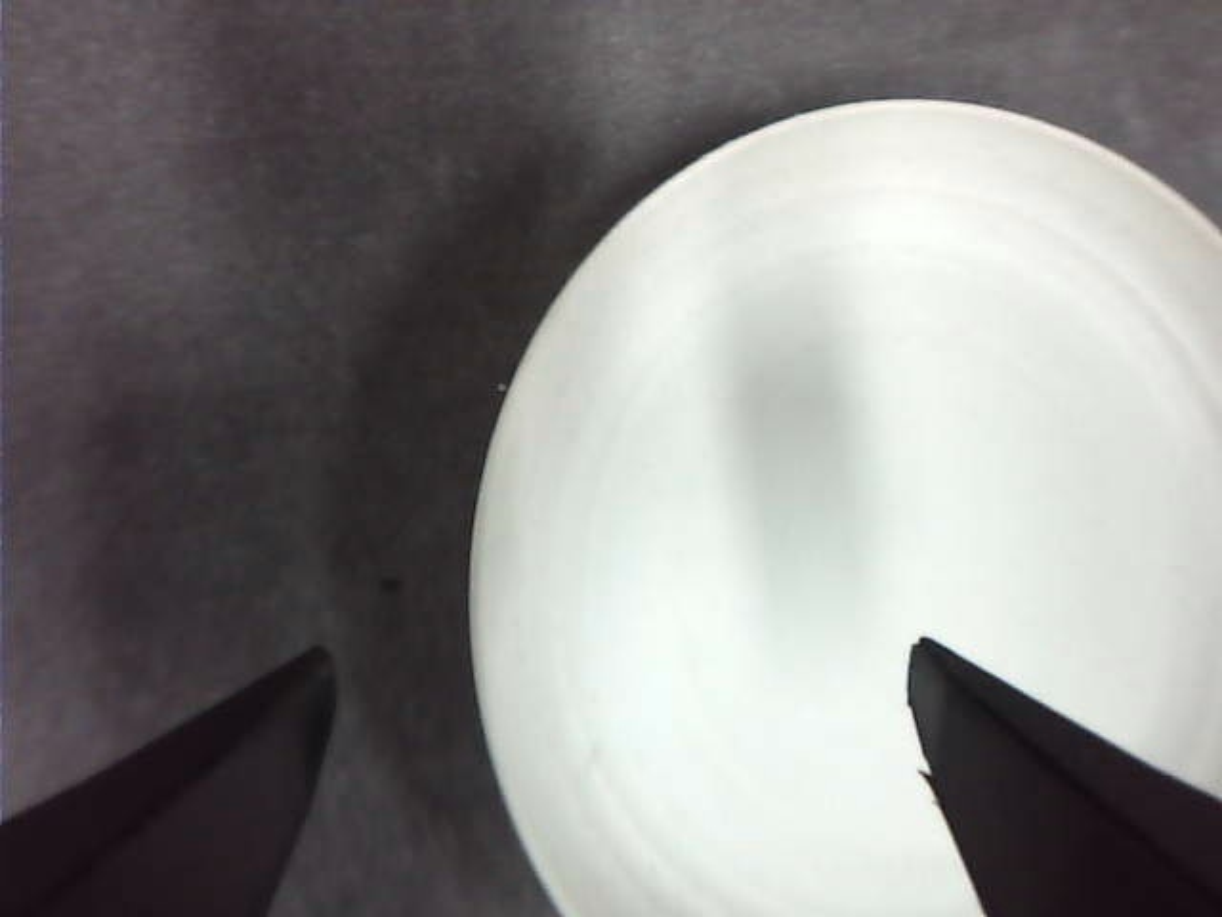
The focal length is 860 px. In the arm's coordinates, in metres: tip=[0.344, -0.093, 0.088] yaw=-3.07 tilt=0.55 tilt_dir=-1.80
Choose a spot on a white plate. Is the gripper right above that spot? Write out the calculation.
White plate: at (875, 390)
Where the gripper would land: (581, 649)
Error right in the image: about 0.070 m
Error up in the image: about 0.059 m
Image right, in the arm's axes = (cos(yaw), sin(yaw)) = (cos(-3.07), sin(-3.07)) = (-0.997, -0.072)
Image up, in the arm's axes = (-sin(yaw), cos(yaw)) = (0.072, -0.997)
Move = error right * image right + error up * image up = 0.070 * (-0.997, -0.072) + 0.059 * (0.072, -0.997) = (-0.066, -0.064) m
Goal = tip + move = (0.344, -0.093) + (-0.066, -0.064) = (0.278, -0.157) m
Length of the move = sqrt((-0.066)^2 + (-0.064)^2) = 0.092 m
Lined up (within 0.02 m)? 0.092 >= 0.02, so no
